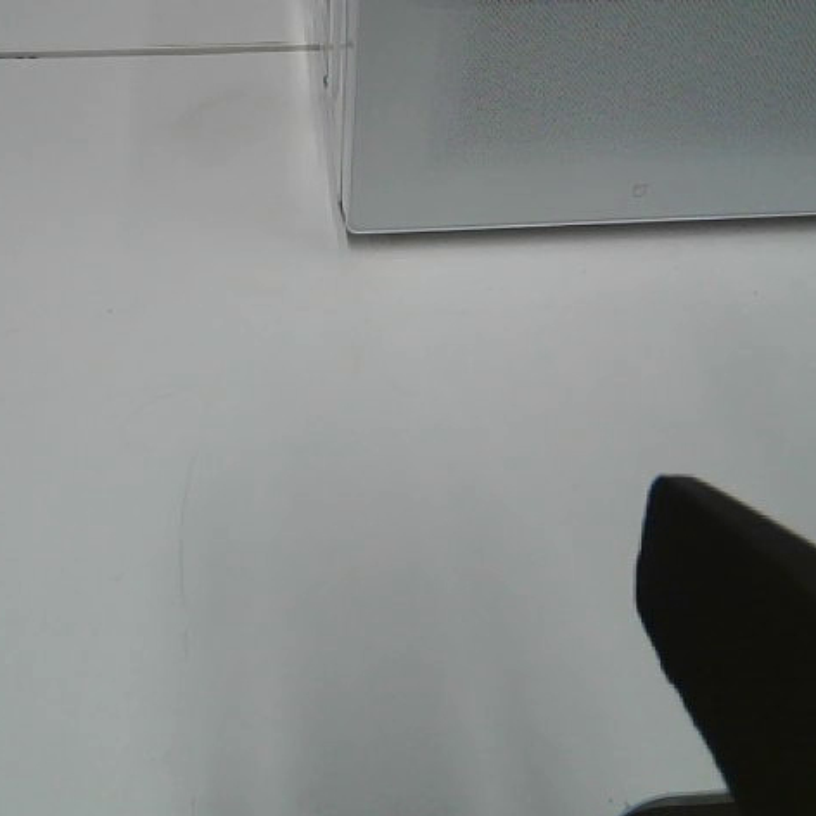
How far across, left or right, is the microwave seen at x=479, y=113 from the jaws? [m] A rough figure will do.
It comes to 0.10 m right.
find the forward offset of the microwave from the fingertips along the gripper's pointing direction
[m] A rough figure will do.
Still 0.37 m.
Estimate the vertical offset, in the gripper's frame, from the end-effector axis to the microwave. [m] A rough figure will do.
Shift 0.04 m up to line up.
